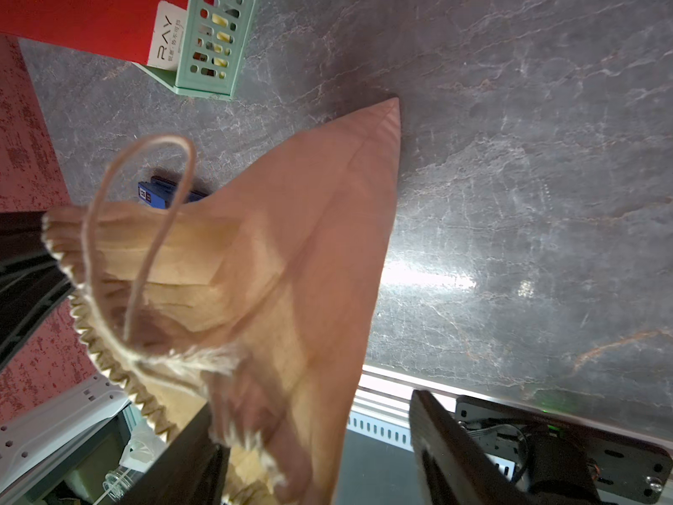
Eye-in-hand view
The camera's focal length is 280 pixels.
**How much distance lies between point [172, 187] and point [425, 97], point to point?
A) 38.6 centimetres B) 58.1 centimetres**
A

**Estimate the camera's range to point [573, 89].
A) 25.4 centimetres B) 11.7 centimetres**
A

**depth from camera for point [210, 382]
A) 4.0 centimetres B) 8.4 centimetres**
B

**What's the range from the camera to point [172, 187]?
A) 27.8 centimetres B) 11.3 centimetres C) 43.7 centimetres D) 17.7 centimetres**
C

**How much distance separates the camera from point [475, 319]?
A) 20.1 centimetres B) 11.5 centimetres C) 35.0 centimetres**
C

**how far apart point [475, 319] and point [630, 309]
A) 7.6 centimetres B) 13.3 centimetres**
B

**How far into the scene is point [374, 30], counting from the camera?
A) 6.4 centimetres B) 28.5 centimetres C) 13.5 centimetres**
B

